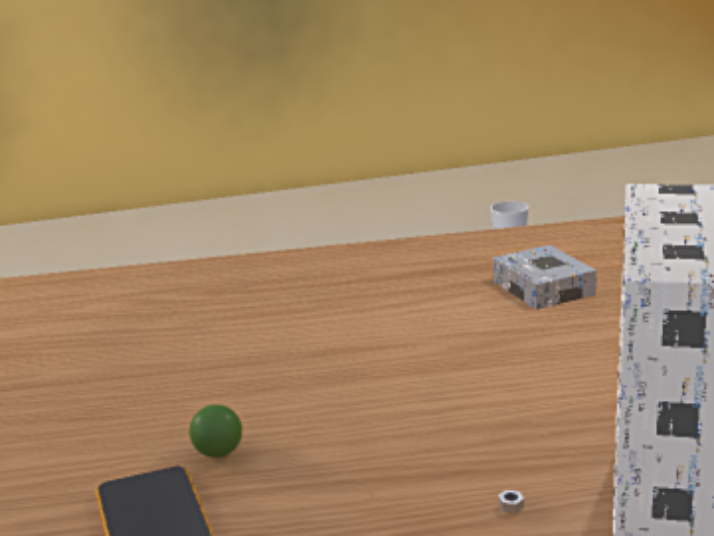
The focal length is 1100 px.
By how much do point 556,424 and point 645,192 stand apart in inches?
9.34

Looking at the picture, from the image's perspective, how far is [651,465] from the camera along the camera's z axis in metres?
0.66

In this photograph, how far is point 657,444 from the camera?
25.83 inches

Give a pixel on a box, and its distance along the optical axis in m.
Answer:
(679, 394), 0.641 m

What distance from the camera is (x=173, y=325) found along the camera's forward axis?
3.699ft

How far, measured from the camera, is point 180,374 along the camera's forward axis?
1.02 metres

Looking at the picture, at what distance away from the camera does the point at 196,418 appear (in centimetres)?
87.2

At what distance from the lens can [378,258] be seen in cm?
126.9

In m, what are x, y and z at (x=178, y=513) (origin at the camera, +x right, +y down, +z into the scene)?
(-0.131, 0.180, 0.803)

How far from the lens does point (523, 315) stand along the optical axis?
1.11 metres

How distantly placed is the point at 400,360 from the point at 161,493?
28.7 cm

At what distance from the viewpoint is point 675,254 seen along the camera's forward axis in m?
0.65

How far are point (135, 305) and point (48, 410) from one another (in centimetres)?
22.6

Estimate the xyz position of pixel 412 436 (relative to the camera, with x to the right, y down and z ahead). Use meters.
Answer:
(0.045, 0.138, 0.903)

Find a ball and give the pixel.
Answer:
(216,430)
